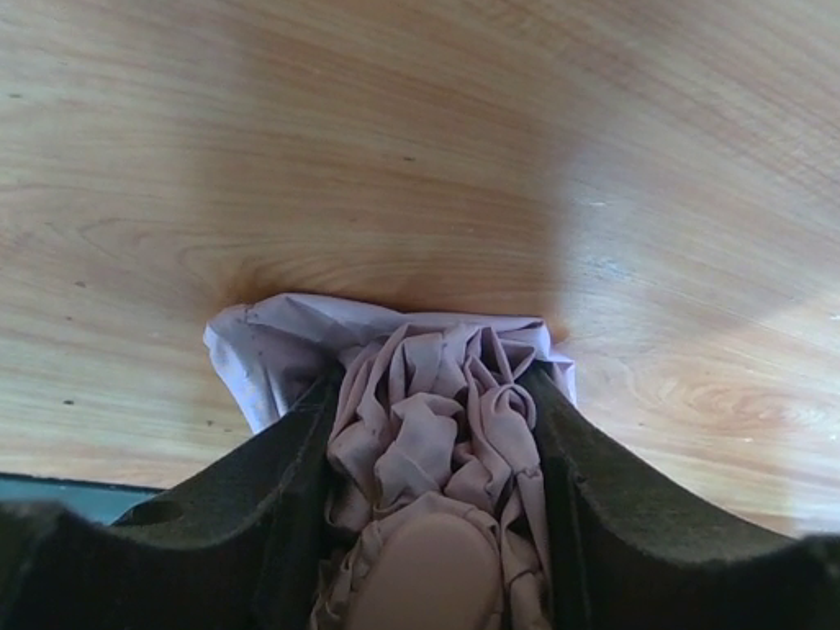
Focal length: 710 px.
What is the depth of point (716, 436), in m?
0.21
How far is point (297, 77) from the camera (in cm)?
7.6
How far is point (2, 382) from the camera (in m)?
0.16
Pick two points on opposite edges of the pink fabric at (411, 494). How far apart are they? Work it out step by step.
Real size ≈ 2.4 cm
Endpoints: (338, 494), (542, 494)
Size in the image = 542 − 338 = 204 px
